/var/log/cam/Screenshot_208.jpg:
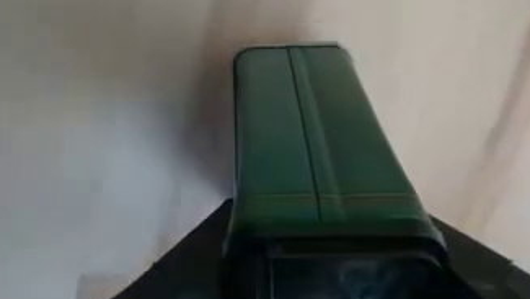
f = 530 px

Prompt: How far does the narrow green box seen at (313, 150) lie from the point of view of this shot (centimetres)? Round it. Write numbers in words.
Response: Nine centimetres.

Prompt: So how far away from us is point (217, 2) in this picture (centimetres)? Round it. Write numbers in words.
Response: Thirteen centimetres.

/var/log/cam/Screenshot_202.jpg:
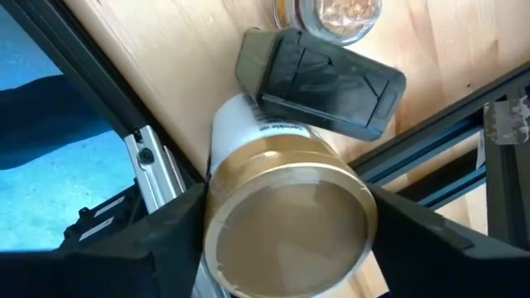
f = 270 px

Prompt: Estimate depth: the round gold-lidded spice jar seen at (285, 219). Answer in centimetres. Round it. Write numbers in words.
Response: Eight centimetres.

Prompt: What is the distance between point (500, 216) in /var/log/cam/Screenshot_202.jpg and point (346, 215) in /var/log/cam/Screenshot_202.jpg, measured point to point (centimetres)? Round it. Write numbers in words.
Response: Ten centimetres.

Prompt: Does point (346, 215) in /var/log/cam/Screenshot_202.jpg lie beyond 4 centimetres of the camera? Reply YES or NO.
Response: YES.

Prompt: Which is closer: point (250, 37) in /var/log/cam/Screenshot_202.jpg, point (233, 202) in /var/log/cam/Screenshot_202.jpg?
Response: Point (233, 202) in /var/log/cam/Screenshot_202.jpg.

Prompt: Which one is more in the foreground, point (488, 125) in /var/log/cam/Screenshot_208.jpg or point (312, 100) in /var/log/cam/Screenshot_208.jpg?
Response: Point (312, 100) in /var/log/cam/Screenshot_208.jpg.

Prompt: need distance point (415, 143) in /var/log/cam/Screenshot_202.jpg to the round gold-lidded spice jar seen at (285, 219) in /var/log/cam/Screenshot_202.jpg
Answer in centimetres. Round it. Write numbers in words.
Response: Sixteen centimetres.

